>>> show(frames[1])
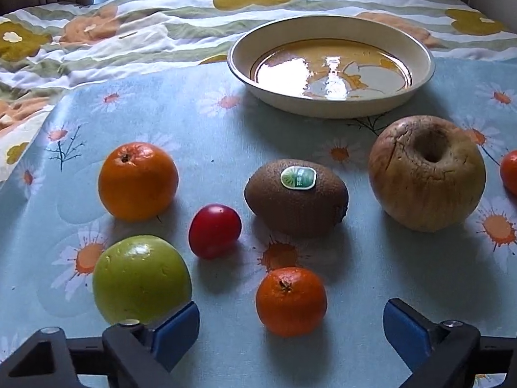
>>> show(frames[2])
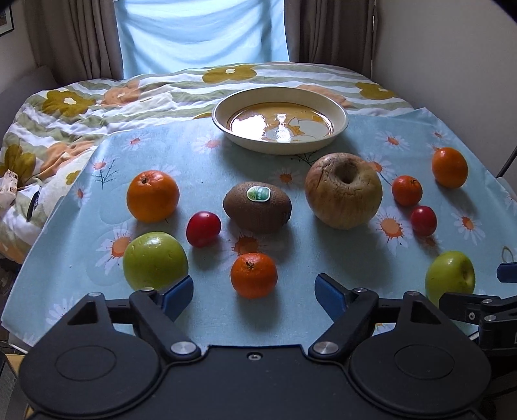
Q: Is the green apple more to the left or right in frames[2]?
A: Left
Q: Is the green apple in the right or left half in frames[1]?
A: Left
